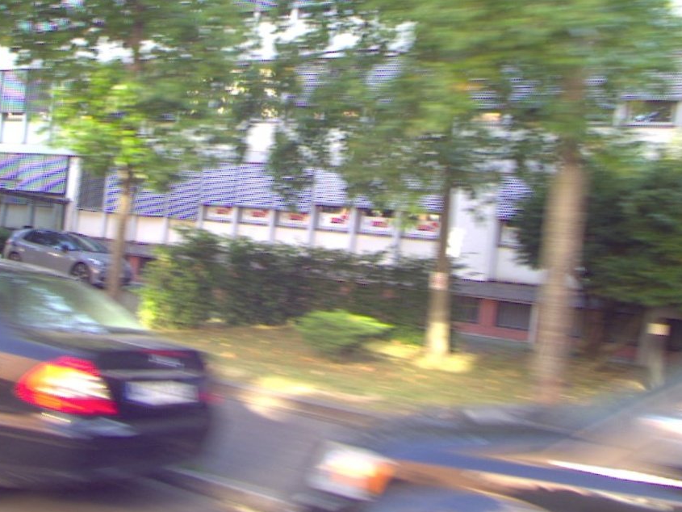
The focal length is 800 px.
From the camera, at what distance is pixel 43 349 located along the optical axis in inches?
171

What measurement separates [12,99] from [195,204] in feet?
34.2

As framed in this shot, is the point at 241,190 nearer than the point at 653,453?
No

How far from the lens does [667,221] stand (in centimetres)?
1302

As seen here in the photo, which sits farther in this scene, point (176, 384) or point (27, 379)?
point (176, 384)

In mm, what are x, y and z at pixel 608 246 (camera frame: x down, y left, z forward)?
(-147, -4779, 15115)

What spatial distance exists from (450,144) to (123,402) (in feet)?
26.9

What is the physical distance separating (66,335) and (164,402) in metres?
0.72

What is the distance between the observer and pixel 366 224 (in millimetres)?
24981

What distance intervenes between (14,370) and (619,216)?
12178mm

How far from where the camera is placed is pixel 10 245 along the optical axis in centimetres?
2369

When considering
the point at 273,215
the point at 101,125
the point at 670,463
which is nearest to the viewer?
the point at 670,463

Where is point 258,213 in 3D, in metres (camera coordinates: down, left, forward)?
(-1.37, 2.83, 26.61)

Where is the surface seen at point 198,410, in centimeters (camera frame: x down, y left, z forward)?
(94, 91, 494)

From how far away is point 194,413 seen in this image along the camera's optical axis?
5.04 metres

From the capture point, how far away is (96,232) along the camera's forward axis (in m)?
29.4

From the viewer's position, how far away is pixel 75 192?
29.9 metres

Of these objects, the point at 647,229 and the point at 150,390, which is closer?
the point at 150,390

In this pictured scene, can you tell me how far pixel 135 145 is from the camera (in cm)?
1065

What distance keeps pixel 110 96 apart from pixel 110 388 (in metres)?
6.93

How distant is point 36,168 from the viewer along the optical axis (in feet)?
101

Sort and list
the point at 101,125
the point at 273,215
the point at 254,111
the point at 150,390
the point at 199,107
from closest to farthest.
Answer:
the point at 150,390
the point at 199,107
the point at 101,125
the point at 254,111
the point at 273,215

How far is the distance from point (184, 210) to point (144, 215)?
6.59ft
